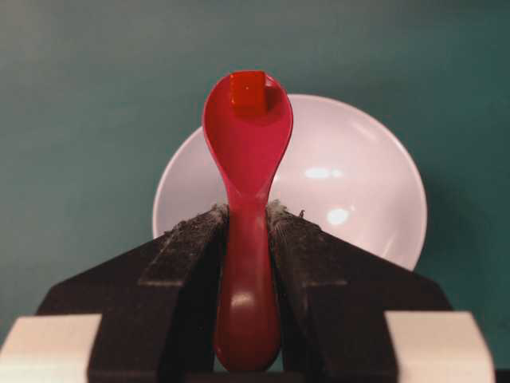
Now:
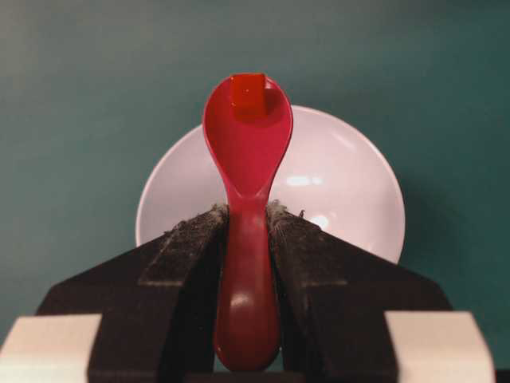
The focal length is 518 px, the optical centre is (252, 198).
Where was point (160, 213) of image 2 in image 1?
[175, 208]
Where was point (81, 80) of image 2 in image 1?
[95, 73]
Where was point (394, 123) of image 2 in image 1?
[415, 113]
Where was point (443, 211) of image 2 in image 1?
[466, 205]
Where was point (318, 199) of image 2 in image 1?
[336, 193]
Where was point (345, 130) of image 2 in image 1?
[364, 121]
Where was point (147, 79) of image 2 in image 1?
[161, 71]
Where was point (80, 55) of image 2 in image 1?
[93, 48]
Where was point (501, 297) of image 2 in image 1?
out of view
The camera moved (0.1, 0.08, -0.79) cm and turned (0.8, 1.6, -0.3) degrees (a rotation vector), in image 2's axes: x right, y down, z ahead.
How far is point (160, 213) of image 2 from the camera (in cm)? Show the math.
In image 1: (175, 208)
Lens distortion: small
Corrected for the turn = (175, 208) rotated by (-0.8, -1.6, 0.3) degrees = (160, 215)
Disparity in y = 215 − 213 = 2 px, too small to triangulate
Estimated depth ≈ 31.9 cm
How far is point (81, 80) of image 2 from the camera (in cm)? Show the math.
In image 1: (95, 73)
Lens distortion: small
Corrected for the turn = (95, 73) rotated by (-0.8, -1.6, 0.3) degrees = (80, 79)
Disparity in x = 80 − 81 = -1 px, too small to triangulate
Estimated depth ≈ 46.2 cm
